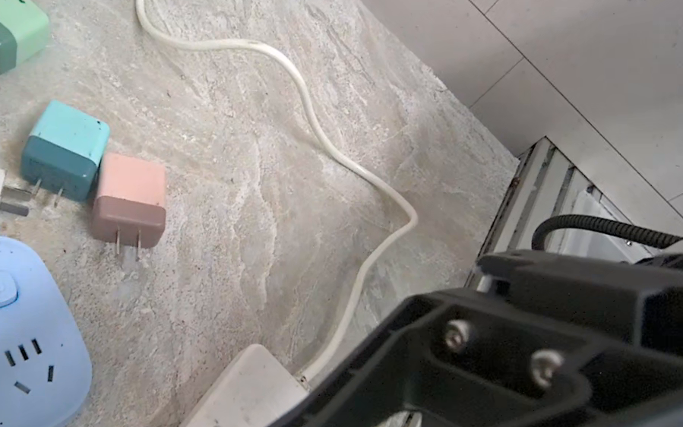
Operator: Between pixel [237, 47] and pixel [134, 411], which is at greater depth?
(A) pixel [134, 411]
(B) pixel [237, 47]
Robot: B
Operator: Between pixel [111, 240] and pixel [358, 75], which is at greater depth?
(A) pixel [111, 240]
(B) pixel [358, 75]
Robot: B
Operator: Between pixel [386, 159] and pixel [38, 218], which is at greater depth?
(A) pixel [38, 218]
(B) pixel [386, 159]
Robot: B
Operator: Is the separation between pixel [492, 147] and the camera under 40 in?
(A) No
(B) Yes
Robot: B
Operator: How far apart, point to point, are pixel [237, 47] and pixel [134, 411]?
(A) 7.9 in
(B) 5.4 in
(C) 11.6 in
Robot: C
